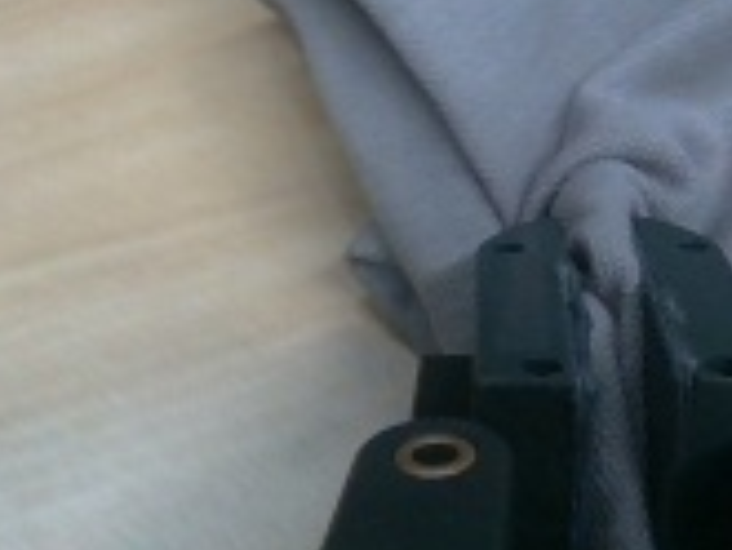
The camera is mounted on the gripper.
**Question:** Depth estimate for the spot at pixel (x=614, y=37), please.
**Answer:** approximately 13.2 centimeters

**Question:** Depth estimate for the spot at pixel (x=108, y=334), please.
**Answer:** approximately 12.8 centimeters

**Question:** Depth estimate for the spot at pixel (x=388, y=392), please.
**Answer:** approximately 12.0 centimeters

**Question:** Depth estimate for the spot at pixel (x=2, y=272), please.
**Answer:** approximately 13.4 centimeters

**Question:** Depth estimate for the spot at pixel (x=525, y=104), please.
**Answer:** approximately 12.2 centimeters

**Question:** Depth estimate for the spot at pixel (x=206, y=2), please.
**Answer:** approximately 15.8 centimeters

